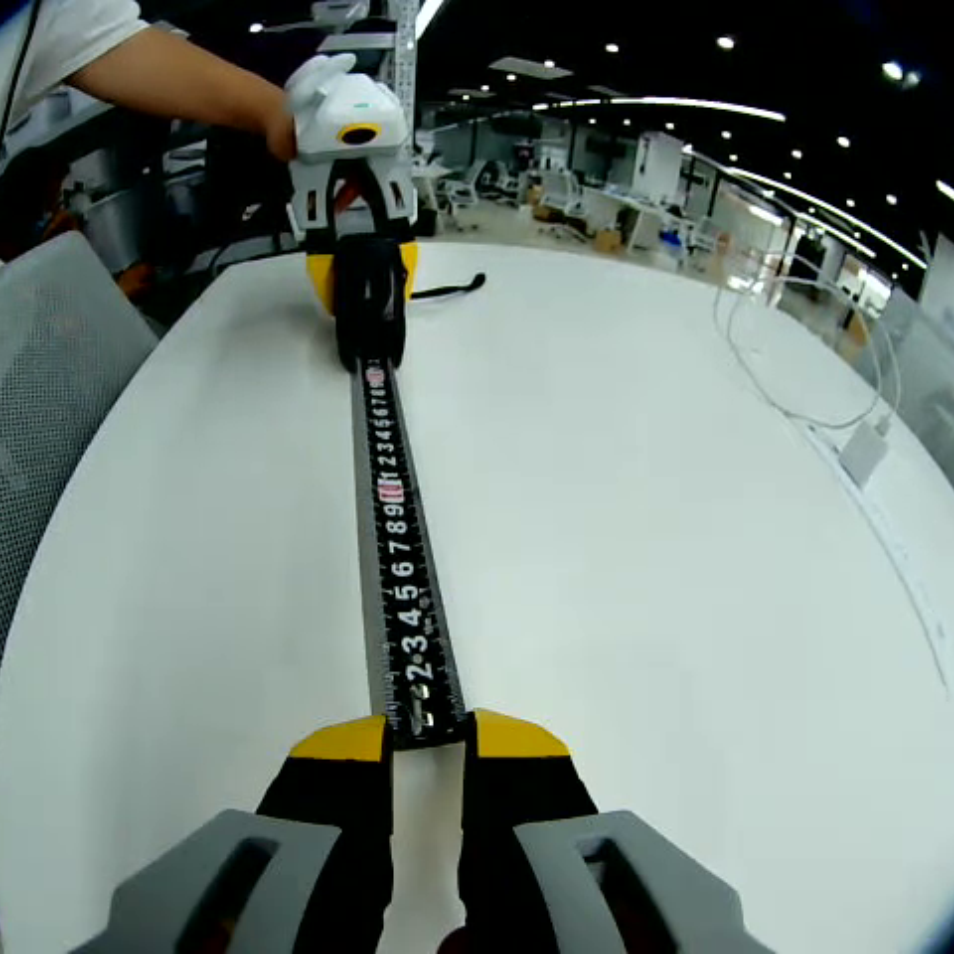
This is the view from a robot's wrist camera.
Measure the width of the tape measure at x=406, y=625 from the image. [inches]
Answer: Something like 1.1 in.
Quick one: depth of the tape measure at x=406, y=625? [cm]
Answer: I'd estimate 13.9 cm.
